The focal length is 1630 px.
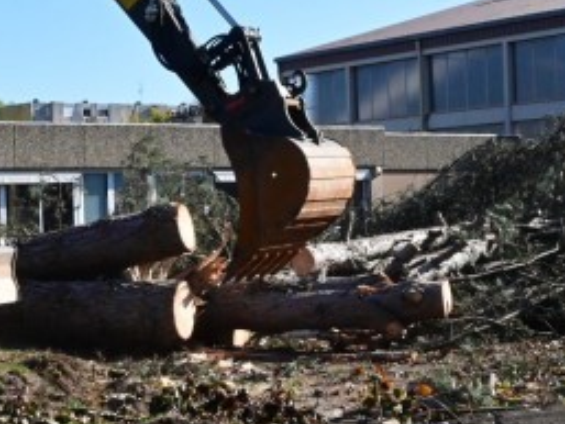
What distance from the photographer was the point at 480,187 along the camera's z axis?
19802 mm

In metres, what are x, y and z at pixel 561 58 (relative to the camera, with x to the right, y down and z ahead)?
(8.08, -4.48, 48.61)

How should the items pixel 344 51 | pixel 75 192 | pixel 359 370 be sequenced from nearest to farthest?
pixel 359 370 → pixel 75 192 → pixel 344 51

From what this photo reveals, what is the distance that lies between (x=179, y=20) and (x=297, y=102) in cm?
164

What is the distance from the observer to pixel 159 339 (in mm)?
15563

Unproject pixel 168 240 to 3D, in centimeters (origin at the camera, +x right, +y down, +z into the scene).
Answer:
(-113, 28, 1620)

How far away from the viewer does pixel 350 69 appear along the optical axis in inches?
2171

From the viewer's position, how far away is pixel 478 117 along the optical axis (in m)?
50.8

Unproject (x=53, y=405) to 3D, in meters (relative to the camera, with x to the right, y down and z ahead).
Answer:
(-1.60, 1.36, 11.35)

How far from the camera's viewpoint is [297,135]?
1432 cm

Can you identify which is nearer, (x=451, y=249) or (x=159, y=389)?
(x=159, y=389)

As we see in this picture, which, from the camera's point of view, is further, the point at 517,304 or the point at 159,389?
the point at 517,304

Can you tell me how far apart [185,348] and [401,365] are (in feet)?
7.66

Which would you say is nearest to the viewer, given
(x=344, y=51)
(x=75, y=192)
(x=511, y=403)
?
(x=511, y=403)

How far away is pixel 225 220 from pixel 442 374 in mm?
7949

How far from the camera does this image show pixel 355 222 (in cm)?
2108

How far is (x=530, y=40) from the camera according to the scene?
49423 millimetres

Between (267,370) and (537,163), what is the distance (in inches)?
237

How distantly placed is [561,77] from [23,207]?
2474 cm

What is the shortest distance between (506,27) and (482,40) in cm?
116

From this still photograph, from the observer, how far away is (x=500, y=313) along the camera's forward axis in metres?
16.1

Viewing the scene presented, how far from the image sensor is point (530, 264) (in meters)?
17.1
